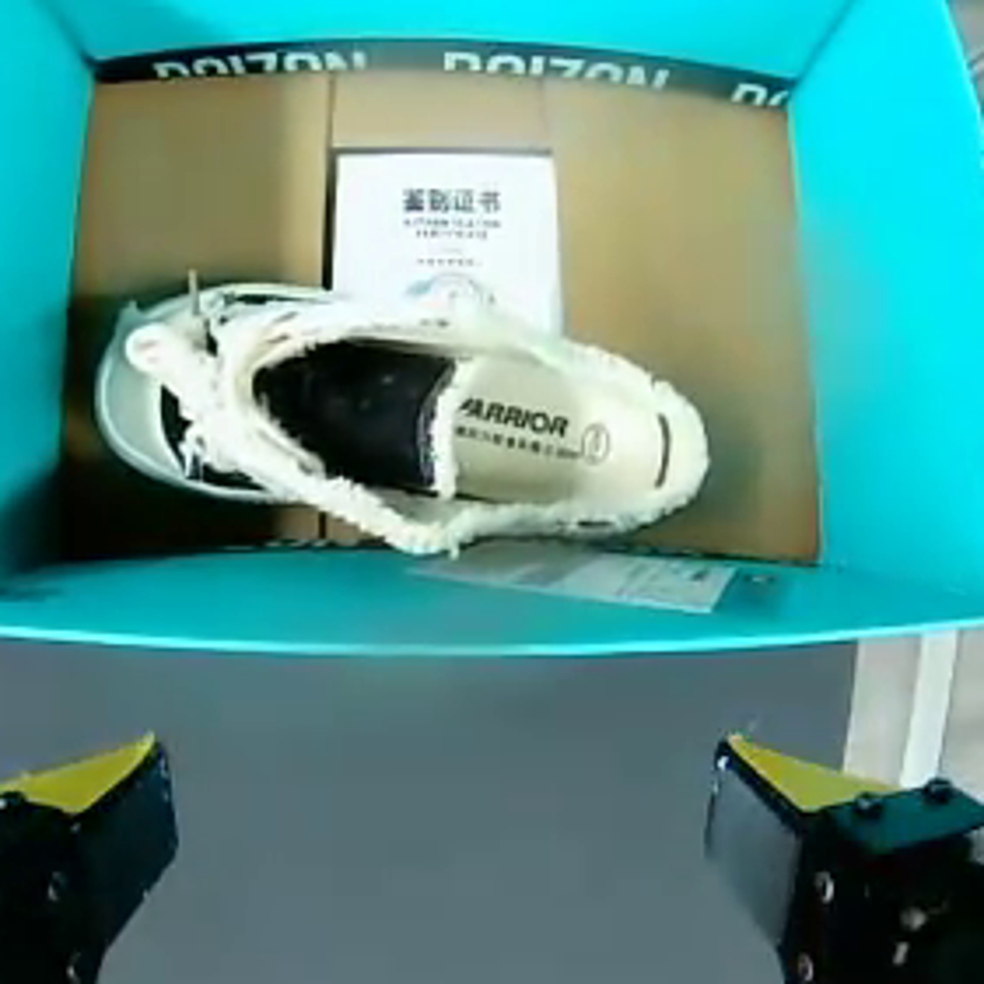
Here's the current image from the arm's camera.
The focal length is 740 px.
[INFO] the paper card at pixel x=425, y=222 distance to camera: 13.5 in.
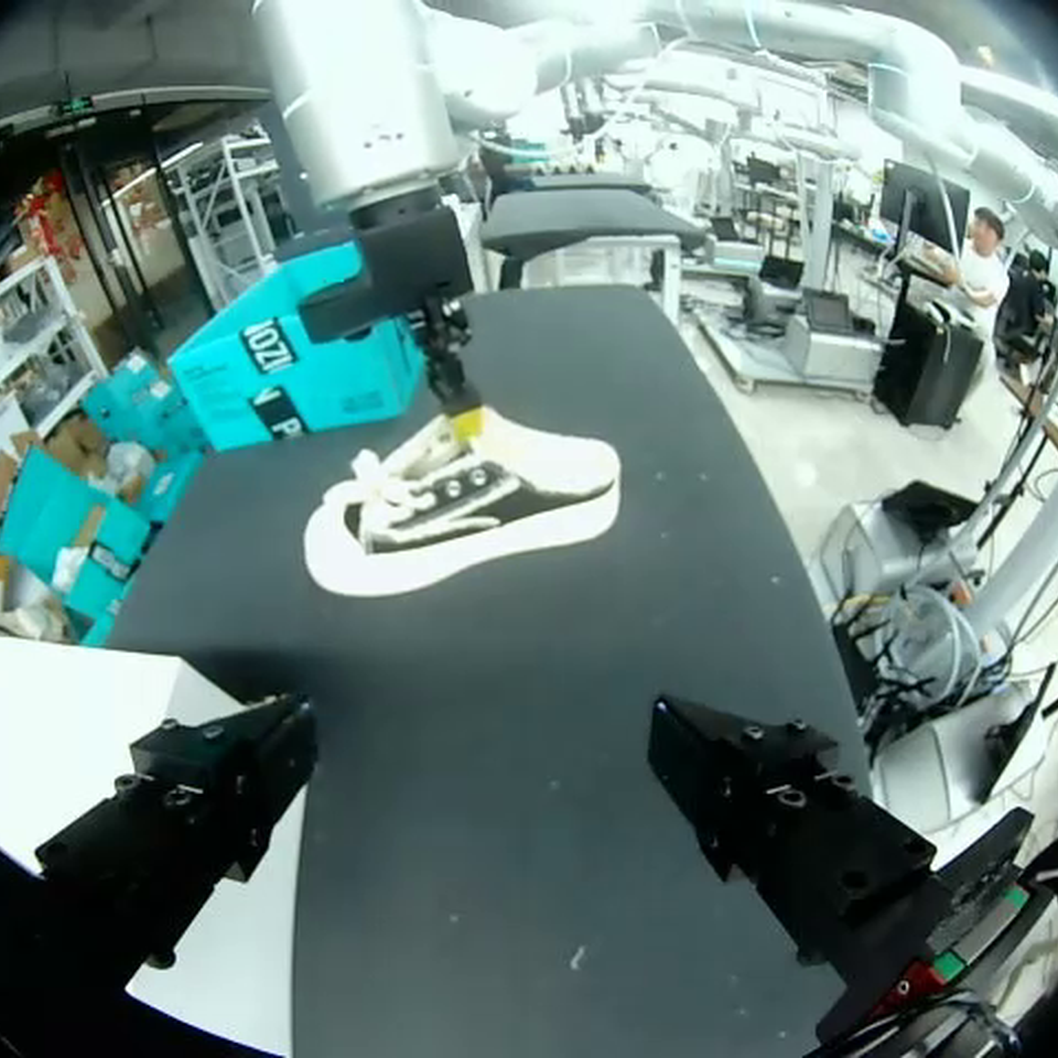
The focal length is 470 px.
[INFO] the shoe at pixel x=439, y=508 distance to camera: 12.7 in.
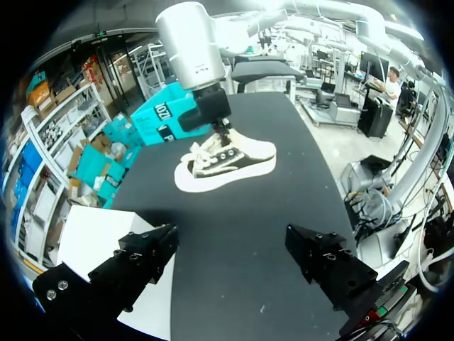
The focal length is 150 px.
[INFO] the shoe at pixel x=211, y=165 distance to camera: 12.7 in.
